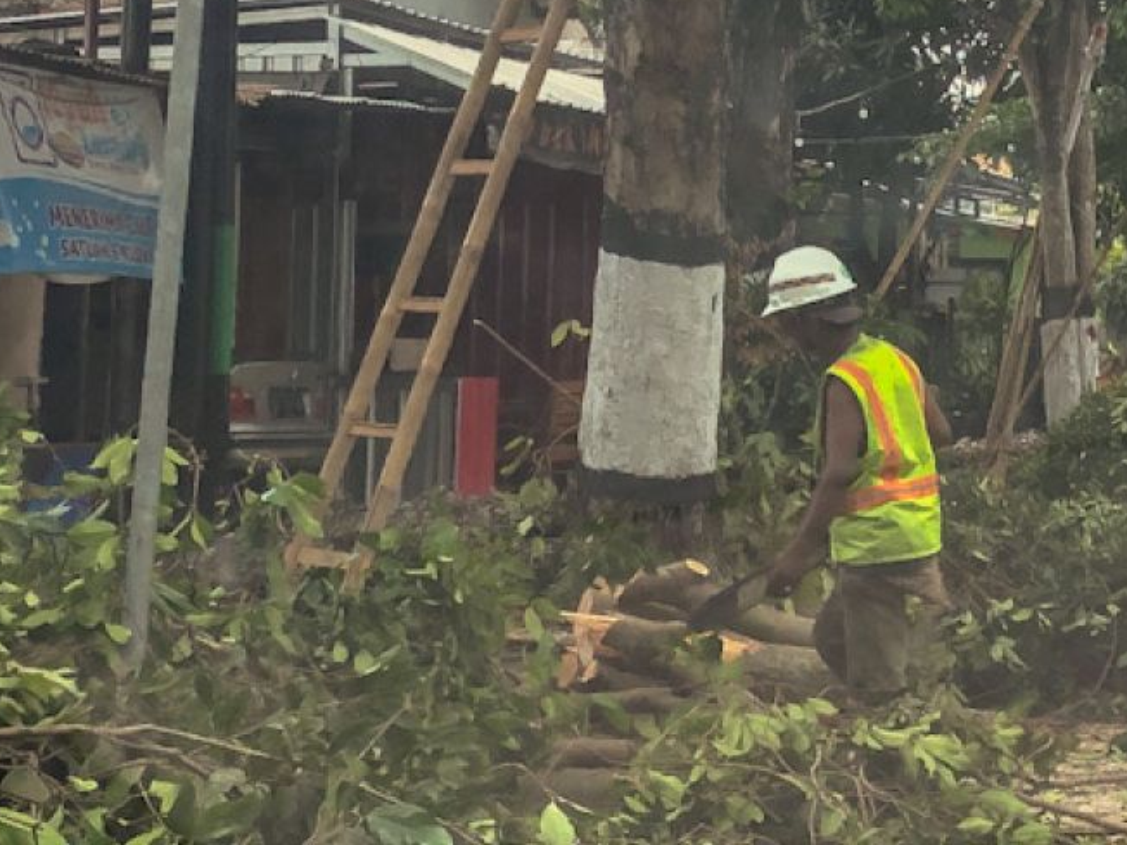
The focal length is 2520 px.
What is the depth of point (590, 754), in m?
6.63
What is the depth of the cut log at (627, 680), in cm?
738.7
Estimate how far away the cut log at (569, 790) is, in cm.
639.1
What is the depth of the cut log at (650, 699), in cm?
712.9
